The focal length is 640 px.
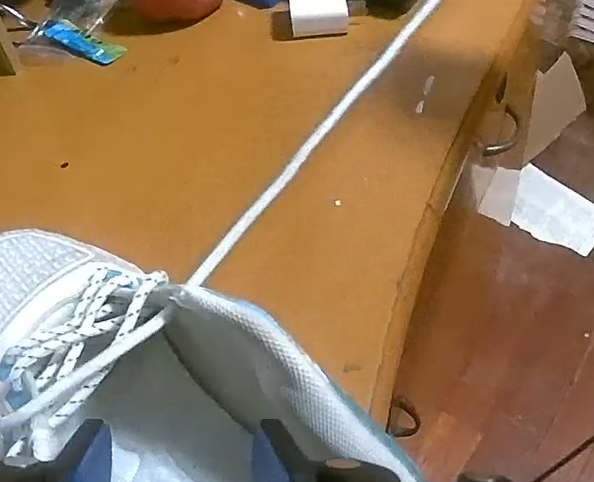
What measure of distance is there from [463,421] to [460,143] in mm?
809

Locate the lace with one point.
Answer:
(365,79)

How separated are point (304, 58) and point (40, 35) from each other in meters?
0.230

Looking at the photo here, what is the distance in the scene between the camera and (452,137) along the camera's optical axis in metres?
0.369

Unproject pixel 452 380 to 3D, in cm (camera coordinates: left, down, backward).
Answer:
(-28.9, 24.7, -112.0)

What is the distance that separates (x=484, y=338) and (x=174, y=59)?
2.955 feet

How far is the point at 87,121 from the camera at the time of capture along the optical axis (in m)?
0.414

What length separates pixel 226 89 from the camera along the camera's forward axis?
1.374 feet

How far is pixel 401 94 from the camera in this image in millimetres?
398

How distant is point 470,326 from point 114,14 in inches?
35.66

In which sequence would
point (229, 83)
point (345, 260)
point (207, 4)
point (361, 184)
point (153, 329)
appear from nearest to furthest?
point (153, 329), point (345, 260), point (361, 184), point (229, 83), point (207, 4)

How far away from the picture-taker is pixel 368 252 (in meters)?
0.318

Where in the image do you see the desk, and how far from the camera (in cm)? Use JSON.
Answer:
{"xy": [160, 147], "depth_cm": 38.6}

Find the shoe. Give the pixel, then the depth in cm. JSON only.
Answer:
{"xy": [92, 386], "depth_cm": 18.3}

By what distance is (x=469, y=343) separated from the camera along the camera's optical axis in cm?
116.2

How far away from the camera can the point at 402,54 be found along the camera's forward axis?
426mm

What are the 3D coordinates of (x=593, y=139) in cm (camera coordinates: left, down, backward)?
(-76.1, -26.3, -147.6)

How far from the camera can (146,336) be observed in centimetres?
18.6

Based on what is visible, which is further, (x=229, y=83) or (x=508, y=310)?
(x=508, y=310)
